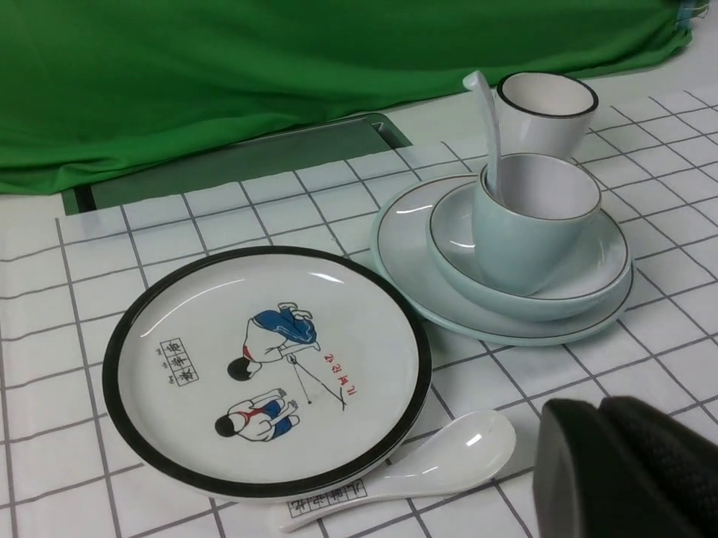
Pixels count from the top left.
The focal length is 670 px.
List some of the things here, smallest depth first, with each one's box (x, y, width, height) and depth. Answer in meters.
- white ceramic spoon: [271, 410, 245, 123]; 0.353 m
- white plate: [102, 247, 329, 254]; 0.402 m
- light blue bowl: [426, 183, 206, 138]; 0.431 m
- light blue cup: [471, 153, 130, 142]; 0.446 m
- white plate: [370, 174, 263, 172]; 0.481 m
- white cup: [497, 72, 101, 87]; 0.502 m

